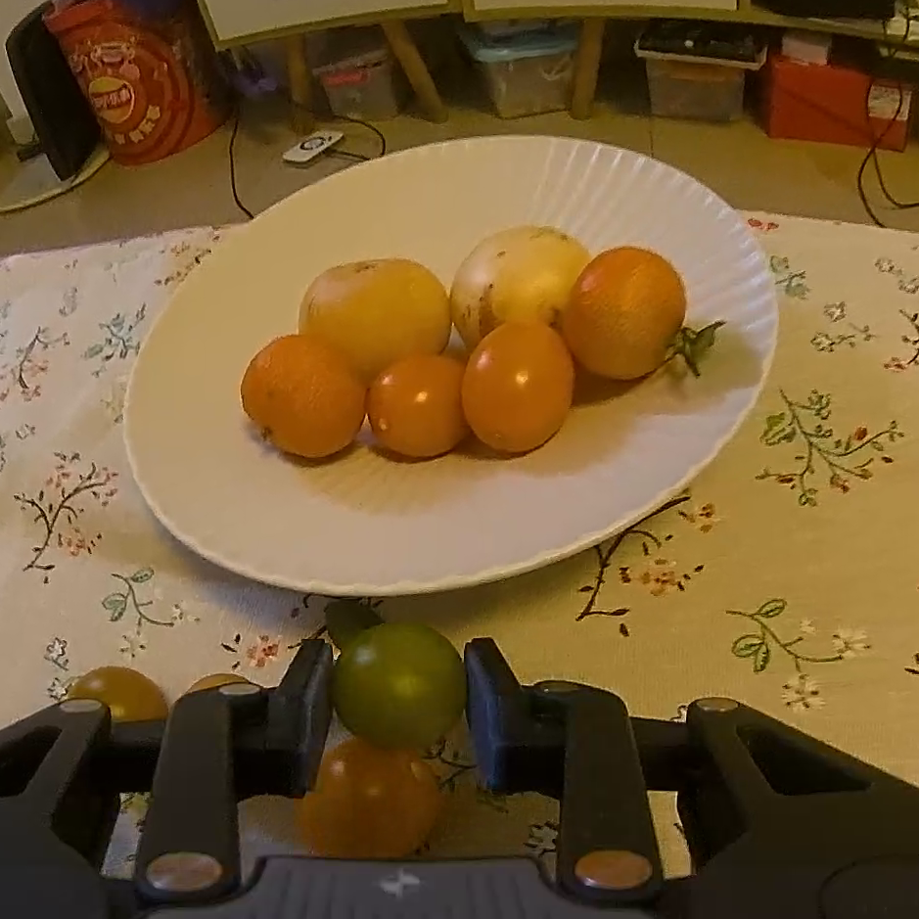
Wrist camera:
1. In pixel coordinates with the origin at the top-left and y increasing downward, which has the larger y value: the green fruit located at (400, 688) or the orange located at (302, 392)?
the green fruit
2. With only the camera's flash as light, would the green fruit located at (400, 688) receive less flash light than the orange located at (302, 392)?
no
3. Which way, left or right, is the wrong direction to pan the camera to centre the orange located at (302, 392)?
right
